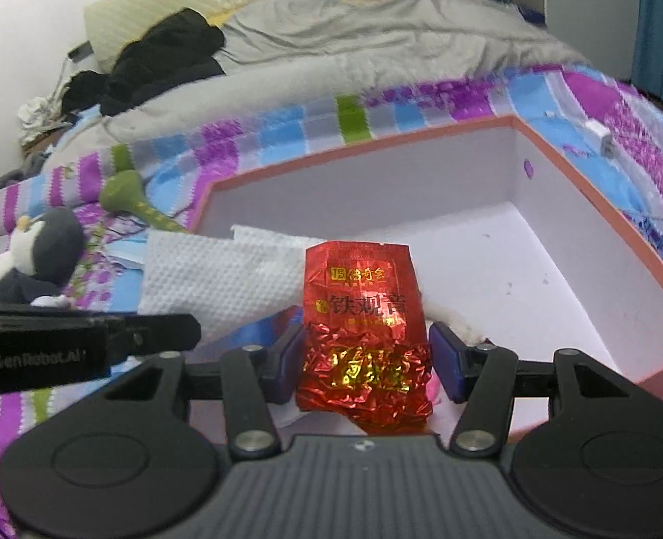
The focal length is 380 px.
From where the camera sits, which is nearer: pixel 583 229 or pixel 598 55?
pixel 583 229

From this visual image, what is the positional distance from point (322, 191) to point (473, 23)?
29.71 inches

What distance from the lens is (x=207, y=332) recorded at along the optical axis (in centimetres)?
19.2

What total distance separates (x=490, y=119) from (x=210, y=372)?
0.375m

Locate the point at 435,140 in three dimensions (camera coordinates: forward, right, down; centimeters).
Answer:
(36.4, 10.7, -13.3)

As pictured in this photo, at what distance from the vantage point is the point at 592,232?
255mm

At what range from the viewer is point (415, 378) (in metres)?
0.130

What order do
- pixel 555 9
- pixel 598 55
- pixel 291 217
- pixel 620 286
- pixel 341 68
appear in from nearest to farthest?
pixel 620 286, pixel 291 217, pixel 341 68, pixel 555 9, pixel 598 55

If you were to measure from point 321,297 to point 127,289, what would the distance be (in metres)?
0.432

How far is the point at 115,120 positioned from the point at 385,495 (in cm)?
94.9

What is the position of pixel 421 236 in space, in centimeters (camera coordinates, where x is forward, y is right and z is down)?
(41.6, 10.1, -3.7)

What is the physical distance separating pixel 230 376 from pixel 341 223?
0.356 meters

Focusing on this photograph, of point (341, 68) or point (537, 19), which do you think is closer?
point (341, 68)

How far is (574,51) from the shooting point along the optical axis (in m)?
0.653

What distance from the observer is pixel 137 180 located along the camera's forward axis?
629 millimetres

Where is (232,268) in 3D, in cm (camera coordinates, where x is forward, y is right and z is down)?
(20.9, -5.6, 0.0)

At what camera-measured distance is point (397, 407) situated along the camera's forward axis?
0.125 metres

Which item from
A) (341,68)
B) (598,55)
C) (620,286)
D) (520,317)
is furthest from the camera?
(598,55)

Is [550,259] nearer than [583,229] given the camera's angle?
No

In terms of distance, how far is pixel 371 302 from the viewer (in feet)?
0.496

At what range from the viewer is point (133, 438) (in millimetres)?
55

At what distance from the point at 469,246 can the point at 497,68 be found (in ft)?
1.543

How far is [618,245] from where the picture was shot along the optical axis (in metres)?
0.219
